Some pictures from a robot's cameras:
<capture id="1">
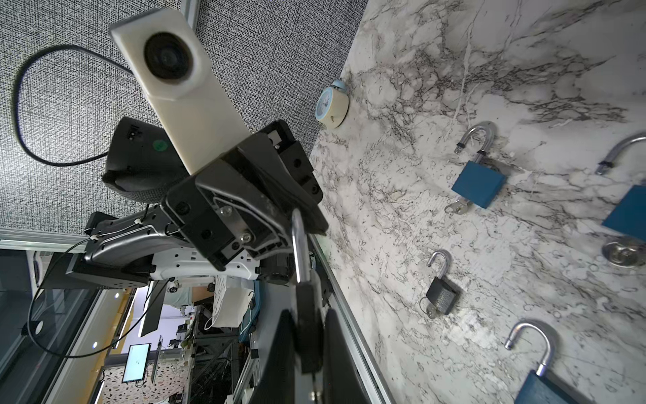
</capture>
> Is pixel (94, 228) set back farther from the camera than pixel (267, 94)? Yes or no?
no
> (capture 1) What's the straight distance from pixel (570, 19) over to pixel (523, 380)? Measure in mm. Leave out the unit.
333
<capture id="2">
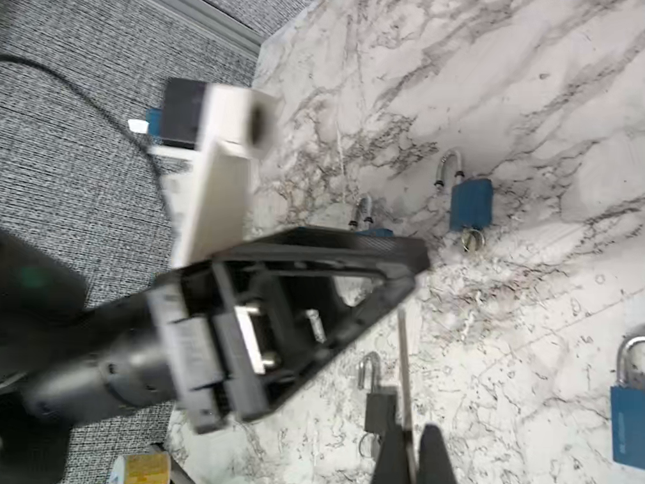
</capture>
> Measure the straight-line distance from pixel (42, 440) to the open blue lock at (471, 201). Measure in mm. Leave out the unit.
283
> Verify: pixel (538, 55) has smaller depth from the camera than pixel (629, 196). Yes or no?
no
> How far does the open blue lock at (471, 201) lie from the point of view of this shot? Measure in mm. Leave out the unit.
317
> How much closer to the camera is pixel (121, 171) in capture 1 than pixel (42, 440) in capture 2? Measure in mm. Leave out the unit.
75
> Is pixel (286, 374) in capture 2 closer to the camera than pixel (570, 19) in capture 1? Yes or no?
yes
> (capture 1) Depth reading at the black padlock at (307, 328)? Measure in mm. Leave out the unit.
80
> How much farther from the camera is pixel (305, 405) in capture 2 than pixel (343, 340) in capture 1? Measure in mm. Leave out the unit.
399
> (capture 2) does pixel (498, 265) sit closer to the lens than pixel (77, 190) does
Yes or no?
yes
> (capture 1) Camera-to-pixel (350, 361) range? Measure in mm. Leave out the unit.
66
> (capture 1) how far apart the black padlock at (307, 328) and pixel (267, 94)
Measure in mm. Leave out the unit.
678
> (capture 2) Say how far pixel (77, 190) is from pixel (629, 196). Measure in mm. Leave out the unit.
820
